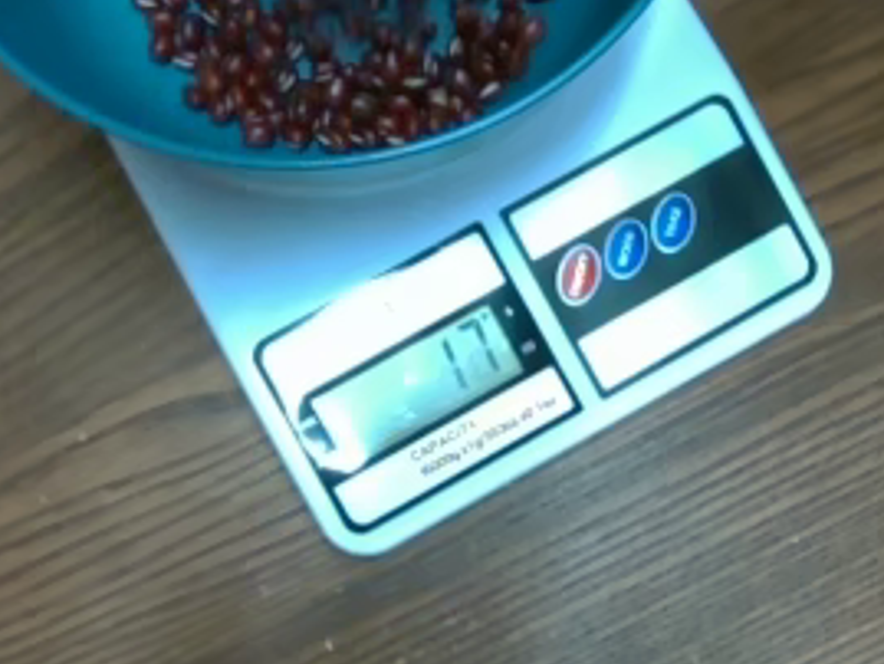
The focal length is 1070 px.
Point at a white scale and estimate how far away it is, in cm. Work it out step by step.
Location: (474, 294)
Endpoints: (227, 360), (737, 86)
Size in the image = √((737 - 227)² + (360 - 86)²) = 579 px
True size ≈ 15.1 cm
Distance from the camera = focal length × true size / size in the image = 1070 × 15.1 / 579 = 27.9 cm
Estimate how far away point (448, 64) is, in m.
0.26
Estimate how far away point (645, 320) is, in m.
0.28
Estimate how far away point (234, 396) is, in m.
0.29
